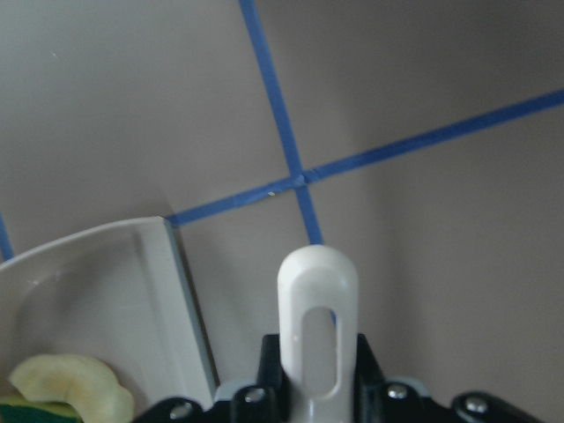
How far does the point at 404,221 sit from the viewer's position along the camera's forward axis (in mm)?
289

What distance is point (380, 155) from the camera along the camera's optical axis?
0.947ft

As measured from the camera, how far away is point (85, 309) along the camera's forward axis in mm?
327

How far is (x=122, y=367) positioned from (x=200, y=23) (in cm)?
27.2

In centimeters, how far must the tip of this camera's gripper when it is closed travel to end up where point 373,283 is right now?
14.5

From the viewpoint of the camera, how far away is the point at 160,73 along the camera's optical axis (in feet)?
1.004

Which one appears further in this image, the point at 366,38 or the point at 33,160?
the point at 33,160

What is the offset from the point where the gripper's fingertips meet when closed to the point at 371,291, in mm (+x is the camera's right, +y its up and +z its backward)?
(51, 1, -135)

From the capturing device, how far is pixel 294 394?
135 millimetres

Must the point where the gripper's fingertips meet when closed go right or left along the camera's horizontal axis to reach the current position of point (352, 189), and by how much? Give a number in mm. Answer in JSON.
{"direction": "right", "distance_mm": 37}

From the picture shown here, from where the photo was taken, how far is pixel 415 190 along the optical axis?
0.941 ft

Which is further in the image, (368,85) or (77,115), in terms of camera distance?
(77,115)

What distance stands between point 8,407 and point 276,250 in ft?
0.788

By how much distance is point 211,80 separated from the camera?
30.1 centimetres

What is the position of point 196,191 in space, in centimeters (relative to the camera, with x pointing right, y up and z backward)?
(-6.5, 1.6, -30.8)

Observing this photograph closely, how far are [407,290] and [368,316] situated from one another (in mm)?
34

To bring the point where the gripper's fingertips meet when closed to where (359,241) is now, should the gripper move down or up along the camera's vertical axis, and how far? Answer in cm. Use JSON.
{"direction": "up", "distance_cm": 3.7}

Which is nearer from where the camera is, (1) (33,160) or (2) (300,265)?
(2) (300,265)

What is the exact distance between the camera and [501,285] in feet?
0.930

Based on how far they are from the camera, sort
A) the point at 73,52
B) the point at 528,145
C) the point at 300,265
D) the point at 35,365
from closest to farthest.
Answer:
the point at 300,265, the point at 528,145, the point at 73,52, the point at 35,365

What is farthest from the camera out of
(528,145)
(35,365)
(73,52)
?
(35,365)

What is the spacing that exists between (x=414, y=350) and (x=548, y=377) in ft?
0.304

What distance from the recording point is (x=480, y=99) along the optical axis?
27.8 cm

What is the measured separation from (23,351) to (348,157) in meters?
0.307

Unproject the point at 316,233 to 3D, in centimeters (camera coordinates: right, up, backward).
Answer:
(2.4, -1.5, -29.8)

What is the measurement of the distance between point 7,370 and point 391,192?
0.344m

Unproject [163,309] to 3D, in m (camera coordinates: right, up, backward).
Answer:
(-0.093, -0.075, -0.318)
